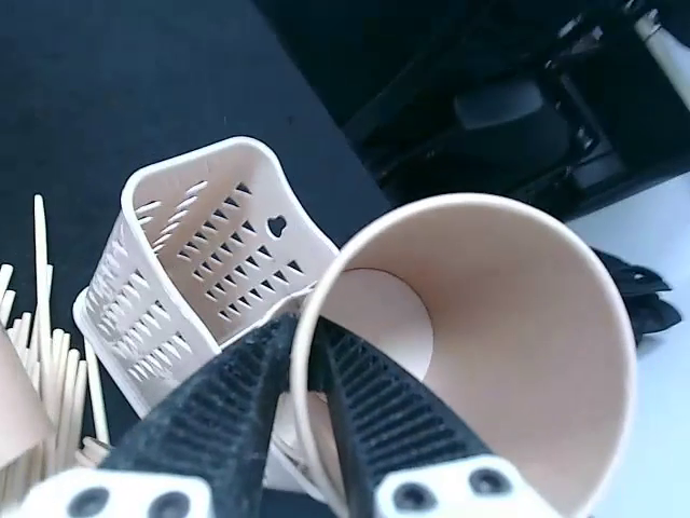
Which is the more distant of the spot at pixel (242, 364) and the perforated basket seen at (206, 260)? the perforated basket seen at (206, 260)
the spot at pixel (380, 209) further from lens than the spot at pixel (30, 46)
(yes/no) yes
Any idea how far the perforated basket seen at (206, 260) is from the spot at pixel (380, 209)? 195 millimetres
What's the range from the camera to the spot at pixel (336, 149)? 466 millimetres
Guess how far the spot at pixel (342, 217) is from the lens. 444 millimetres
